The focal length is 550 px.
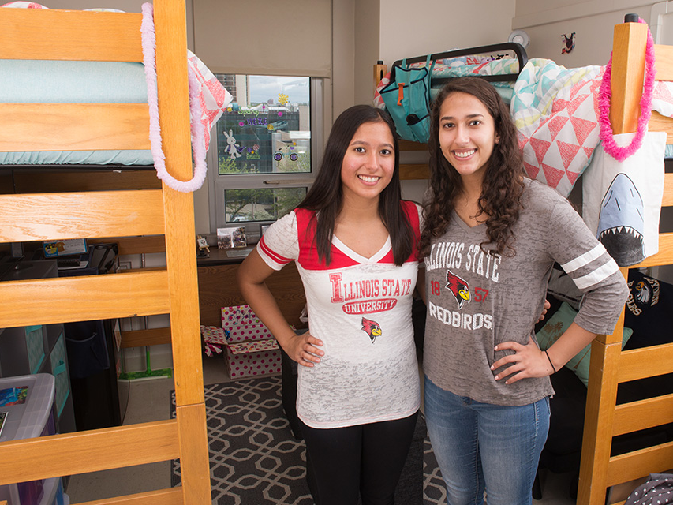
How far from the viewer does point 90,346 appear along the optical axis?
2495 millimetres

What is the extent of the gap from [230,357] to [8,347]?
1527 mm

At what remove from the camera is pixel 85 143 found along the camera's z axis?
3.67 feet

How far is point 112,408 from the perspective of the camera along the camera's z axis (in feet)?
8.57

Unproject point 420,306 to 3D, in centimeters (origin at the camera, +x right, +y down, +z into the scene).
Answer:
(53, 34, 345)

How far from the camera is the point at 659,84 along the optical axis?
147cm

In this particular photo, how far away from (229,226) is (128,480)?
1887 millimetres

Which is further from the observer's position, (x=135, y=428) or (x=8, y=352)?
(x=8, y=352)

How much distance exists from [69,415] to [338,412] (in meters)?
1.58

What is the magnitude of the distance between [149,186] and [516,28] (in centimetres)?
255

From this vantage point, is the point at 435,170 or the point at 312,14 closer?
the point at 435,170

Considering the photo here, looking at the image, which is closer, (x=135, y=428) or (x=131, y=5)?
(x=135, y=428)

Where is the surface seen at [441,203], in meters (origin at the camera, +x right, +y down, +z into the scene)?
(0.27, -0.12, 1.40)

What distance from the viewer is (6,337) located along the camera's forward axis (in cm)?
192

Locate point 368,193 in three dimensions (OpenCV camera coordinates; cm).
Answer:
(8, -15, 142)

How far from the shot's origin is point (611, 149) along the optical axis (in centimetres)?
140

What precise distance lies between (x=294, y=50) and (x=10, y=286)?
293 centimetres

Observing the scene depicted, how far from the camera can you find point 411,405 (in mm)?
1470

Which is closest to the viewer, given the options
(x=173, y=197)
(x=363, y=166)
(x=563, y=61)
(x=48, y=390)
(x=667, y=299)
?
(x=173, y=197)

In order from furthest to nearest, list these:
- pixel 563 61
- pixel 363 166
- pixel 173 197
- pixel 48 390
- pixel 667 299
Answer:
1. pixel 563 61
2. pixel 667 299
3. pixel 48 390
4. pixel 363 166
5. pixel 173 197

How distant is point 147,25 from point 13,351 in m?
1.38

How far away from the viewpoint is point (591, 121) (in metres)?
1.45

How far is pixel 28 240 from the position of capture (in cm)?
109
